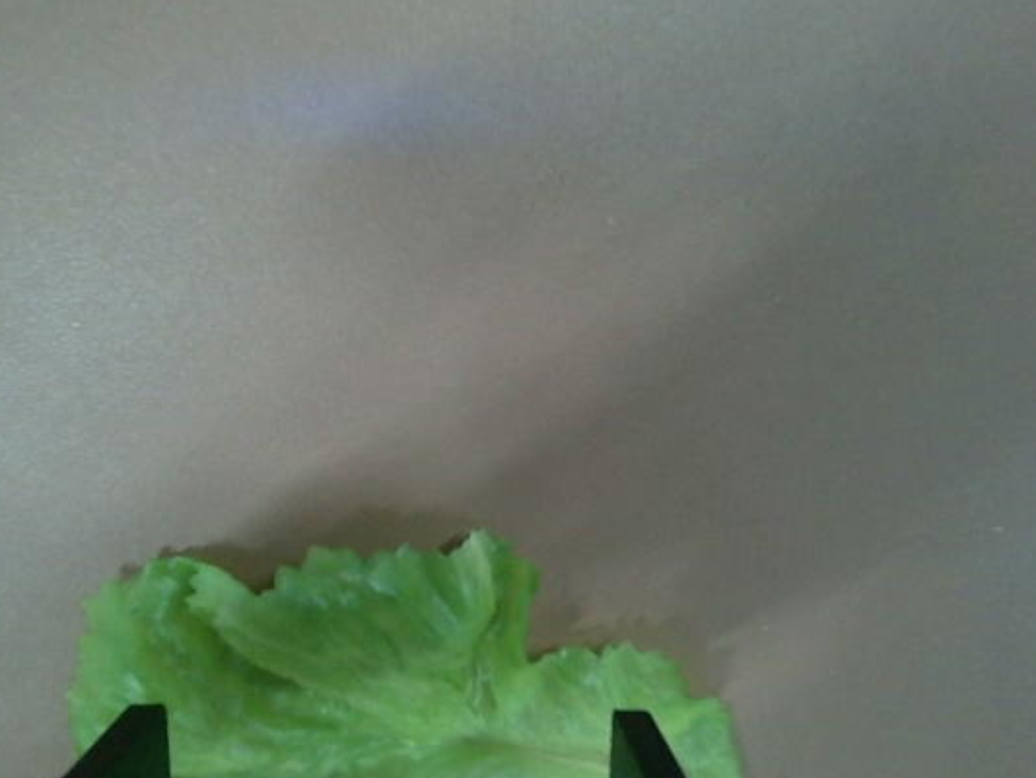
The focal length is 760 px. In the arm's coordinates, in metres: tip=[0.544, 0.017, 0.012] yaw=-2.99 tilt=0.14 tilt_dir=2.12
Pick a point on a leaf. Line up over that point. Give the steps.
Leaf: pixel (403, 742)
Going straight down, the gripper lands at: (396, 713)
Error right in the image ≈ 0.001 m
Error up in the image ≈ -0.011 m
Image right, in the arm's axes = (cos(yaw), sin(yaw)) = (cos(-2.99), sin(-2.99)) = (-0.989, -0.151)
Image up, in the arm's axes = (-sin(yaw), cos(yaw)) = (0.151, -0.989)
Move = error right × image right + error up × image up = 0.001 × (-0.989, -0.151) + (-0.011) × (0.151, -0.989) = (-0.003, 0.011) m
Target = tip + move = (0.544, 0.017) + (-0.003, 0.011) = (0.541, 0.028) m
Distance to move = √((-0.003)² + 0.011²) = 0.011 m
Already lined up (within 0.02 m)? 0.011 < 0.02, so yes
